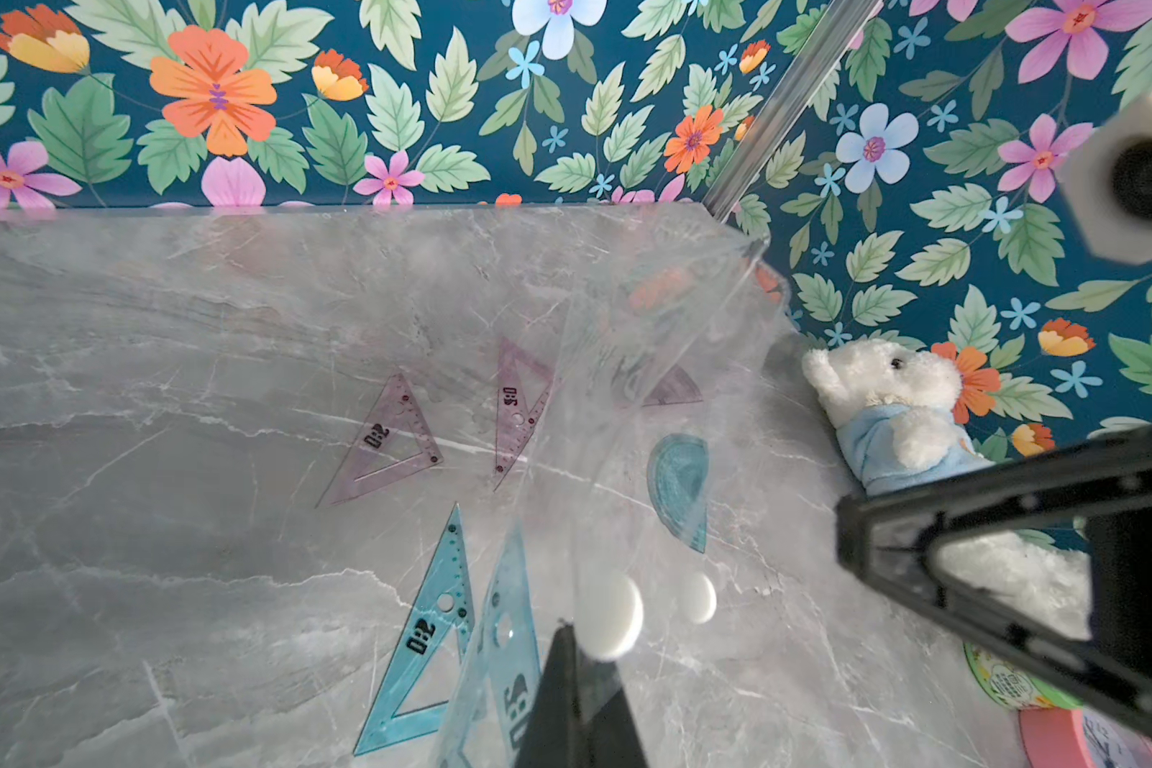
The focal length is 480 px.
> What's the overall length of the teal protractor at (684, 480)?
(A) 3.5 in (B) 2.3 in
A
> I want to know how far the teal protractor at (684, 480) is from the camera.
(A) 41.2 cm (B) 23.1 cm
A
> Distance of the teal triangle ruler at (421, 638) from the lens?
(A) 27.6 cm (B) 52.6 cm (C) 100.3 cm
A
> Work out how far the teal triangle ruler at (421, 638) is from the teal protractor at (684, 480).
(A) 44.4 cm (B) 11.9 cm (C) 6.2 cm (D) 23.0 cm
D
